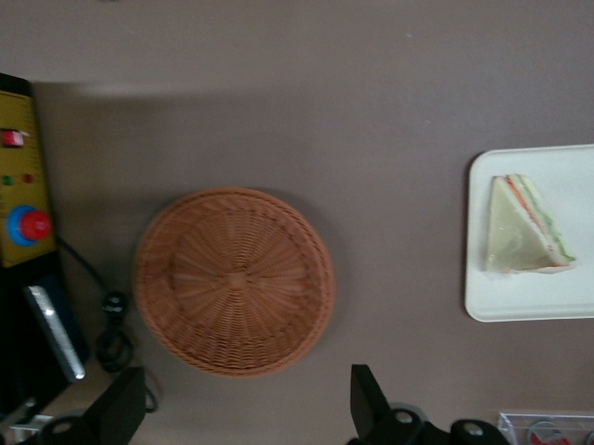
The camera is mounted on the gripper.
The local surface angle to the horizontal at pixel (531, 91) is 0°.
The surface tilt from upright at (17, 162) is 4°.
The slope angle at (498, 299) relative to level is 1°.
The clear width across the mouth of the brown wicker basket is 275mm.
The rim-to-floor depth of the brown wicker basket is 42mm.
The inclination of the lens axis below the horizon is 79°.
